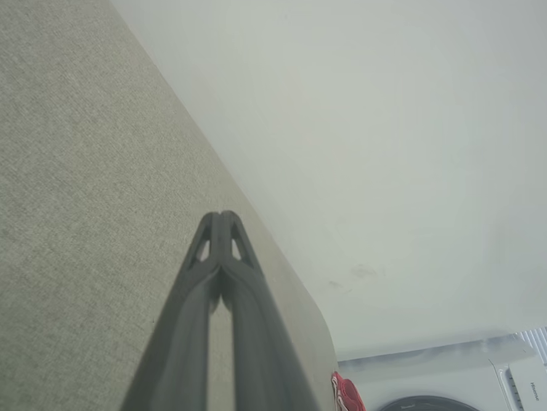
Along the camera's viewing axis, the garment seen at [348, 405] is 57 cm out.
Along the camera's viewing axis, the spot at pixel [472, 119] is 65 cm out.
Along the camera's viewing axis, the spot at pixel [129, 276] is 20 cm out.
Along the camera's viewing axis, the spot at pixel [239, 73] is 58 cm out.
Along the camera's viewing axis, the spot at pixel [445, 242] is 87 cm out.
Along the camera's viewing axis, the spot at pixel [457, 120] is 65 cm out.
